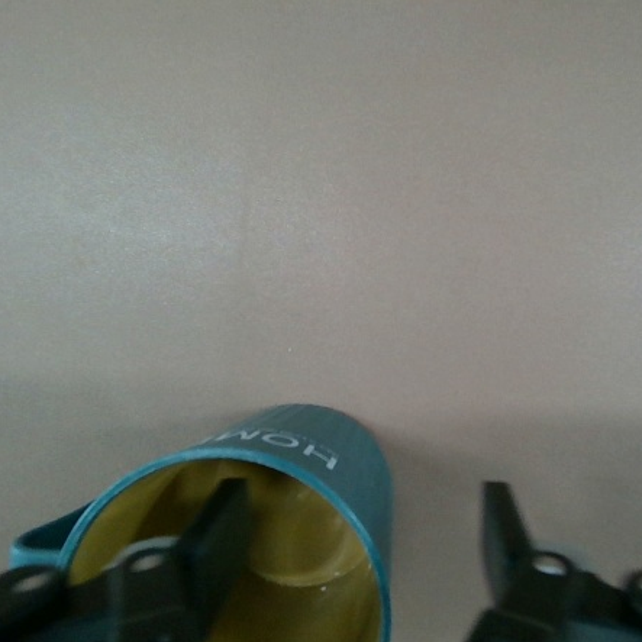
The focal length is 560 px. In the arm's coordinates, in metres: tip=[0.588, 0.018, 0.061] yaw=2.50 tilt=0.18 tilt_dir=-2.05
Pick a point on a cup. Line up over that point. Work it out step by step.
Cup: at (328, 467)
Going straight down, the gripper lands at: (369, 506)
Error right in the picture ≈ -0.011 m
Error up in the picture ≈ 0.012 m
Picture right, in the arm's axes = (cos(yaw), sin(yaw)) = (cos(2.50), sin(2.50)) = (-0.801, 0.598)
Picture up, in the arm's axes = (-sin(yaw), cos(yaw)) = (-0.598, -0.801)
Move = error right × picture right + error up × picture up = -0.011 × (-0.801, 0.598) + 0.012 × (-0.598, -0.801) = (0.002, -0.016) m
Goal = tip + move = (0.588, 0.018) + (0.002, -0.016) = (0.590, 0.002) m
Length of the move = √(0.002² + (-0.016)²) = 0.016 m
Lined up before moving (within 0.02 m)? 0.016 < 0.02, so yes
